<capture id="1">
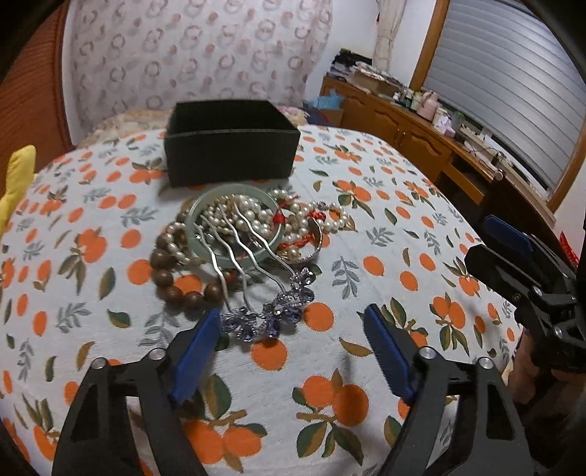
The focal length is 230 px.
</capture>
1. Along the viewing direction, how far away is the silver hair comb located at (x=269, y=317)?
125 millimeters
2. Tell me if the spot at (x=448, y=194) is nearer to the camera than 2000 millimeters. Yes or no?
yes
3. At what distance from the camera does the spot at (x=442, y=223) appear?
264 millimeters
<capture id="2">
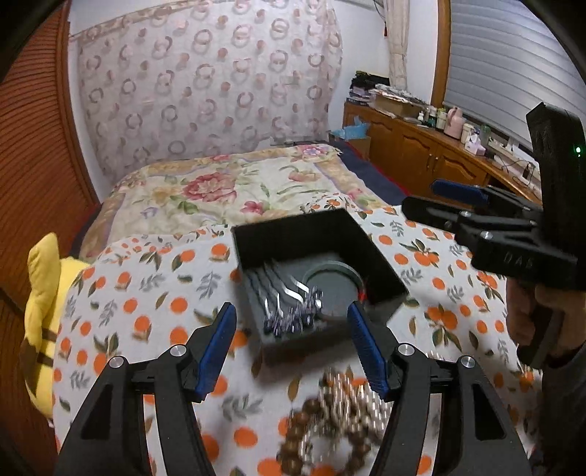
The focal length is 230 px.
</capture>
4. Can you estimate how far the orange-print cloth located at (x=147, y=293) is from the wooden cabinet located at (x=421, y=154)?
1644 millimeters
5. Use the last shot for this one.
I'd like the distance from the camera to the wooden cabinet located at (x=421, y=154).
1266 millimeters
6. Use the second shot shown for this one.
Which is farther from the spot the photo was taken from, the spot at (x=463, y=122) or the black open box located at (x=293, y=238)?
the spot at (x=463, y=122)
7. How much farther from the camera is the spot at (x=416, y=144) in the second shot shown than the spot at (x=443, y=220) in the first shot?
1011 millimeters
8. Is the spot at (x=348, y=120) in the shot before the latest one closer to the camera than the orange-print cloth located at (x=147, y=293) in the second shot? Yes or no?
no
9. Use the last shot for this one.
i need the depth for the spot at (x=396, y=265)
269 millimeters
